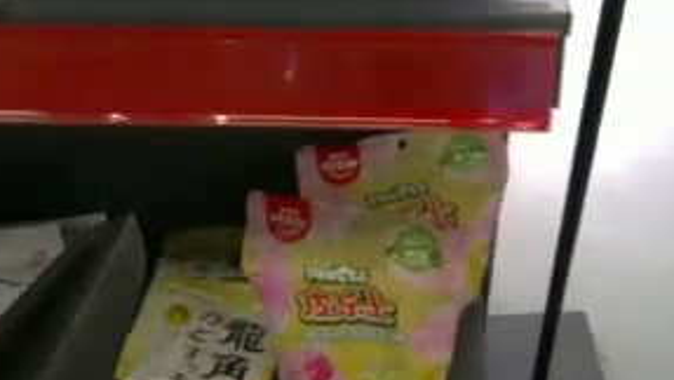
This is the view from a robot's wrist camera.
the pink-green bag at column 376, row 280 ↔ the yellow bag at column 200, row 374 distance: 20.3cm
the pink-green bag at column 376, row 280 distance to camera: 56.1cm
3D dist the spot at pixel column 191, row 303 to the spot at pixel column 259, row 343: 8.0cm
